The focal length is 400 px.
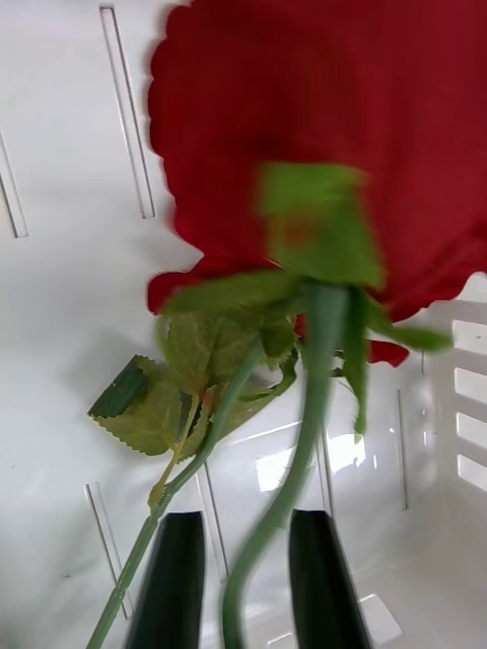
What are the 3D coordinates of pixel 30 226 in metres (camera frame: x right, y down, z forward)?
(-0.079, -0.038, 0.150)

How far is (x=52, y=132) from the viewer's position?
147 mm

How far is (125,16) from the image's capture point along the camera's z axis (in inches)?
5.75

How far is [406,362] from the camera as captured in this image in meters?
0.215

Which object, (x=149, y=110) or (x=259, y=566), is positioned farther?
(x=259, y=566)

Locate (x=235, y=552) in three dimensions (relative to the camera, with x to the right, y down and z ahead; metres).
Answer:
(-0.001, 0.115, 0.201)

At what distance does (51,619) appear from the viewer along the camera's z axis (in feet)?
0.576

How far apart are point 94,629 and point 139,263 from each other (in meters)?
0.171

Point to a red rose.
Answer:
(336, 131)

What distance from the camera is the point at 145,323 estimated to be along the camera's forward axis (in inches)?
6.58

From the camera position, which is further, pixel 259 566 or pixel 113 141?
pixel 259 566

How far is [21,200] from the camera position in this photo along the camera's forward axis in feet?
0.486

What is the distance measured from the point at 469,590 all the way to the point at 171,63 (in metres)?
0.287

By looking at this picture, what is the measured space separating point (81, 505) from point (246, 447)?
0.077 meters

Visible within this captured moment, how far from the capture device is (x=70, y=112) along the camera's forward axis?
14.6 centimetres

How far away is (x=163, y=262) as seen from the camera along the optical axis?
6.41 inches

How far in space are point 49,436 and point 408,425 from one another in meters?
0.181

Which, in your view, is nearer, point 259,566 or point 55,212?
point 55,212
